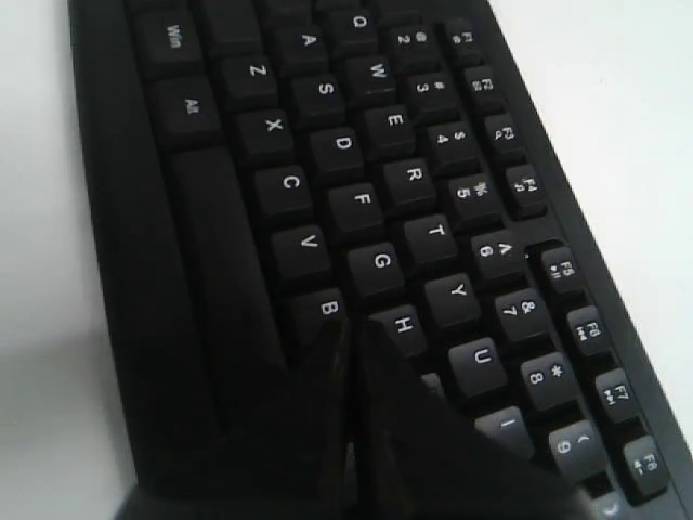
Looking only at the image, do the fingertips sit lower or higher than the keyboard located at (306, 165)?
lower
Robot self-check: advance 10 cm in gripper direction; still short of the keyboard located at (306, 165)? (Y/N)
N
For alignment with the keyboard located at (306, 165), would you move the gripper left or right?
left
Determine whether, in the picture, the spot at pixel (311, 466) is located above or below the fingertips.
below
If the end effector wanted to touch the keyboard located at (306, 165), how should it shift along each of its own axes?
left: 1.2 cm; up: 3.9 cm; forward: 5.4 cm
